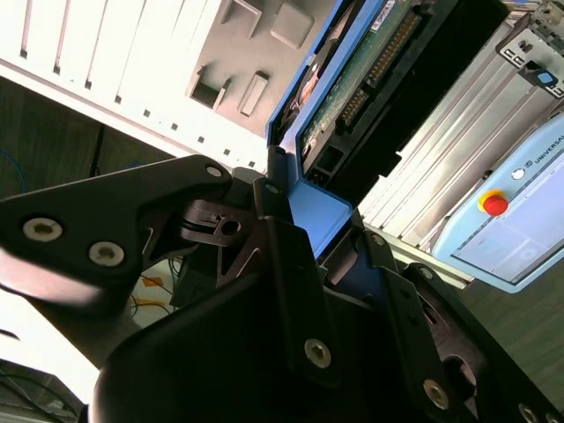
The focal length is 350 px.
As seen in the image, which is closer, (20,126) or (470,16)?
(470,16)

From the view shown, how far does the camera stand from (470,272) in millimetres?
580

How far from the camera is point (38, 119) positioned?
130.1 cm

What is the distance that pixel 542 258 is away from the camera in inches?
22.59

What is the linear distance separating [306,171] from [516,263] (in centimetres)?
59.2

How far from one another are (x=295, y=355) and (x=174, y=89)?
457 mm

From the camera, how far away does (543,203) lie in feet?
1.663

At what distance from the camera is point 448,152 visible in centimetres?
50.2

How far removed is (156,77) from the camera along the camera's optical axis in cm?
44.9

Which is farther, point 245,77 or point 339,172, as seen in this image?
point 245,77

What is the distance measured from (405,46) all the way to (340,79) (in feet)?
0.129

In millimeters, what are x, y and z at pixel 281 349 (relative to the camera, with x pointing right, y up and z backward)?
(0, -27, -67)

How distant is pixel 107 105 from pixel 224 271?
444mm

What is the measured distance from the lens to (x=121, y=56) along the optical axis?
0.436 m

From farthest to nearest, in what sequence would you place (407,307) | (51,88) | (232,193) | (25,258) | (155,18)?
(51,88)
(155,18)
(232,193)
(407,307)
(25,258)

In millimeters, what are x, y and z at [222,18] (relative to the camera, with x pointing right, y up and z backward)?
(-63, 205, -372)

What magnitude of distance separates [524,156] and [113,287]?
53.5 centimetres

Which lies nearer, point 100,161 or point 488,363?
point 488,363

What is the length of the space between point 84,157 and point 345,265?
1510mm

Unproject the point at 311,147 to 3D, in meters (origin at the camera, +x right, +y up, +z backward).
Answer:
(0.012, 0.025, -0.143)

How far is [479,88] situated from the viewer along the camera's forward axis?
454 millimetres

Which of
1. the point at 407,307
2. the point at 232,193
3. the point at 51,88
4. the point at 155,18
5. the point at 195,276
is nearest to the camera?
the point at 407,307

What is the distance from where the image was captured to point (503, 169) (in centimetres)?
46.9
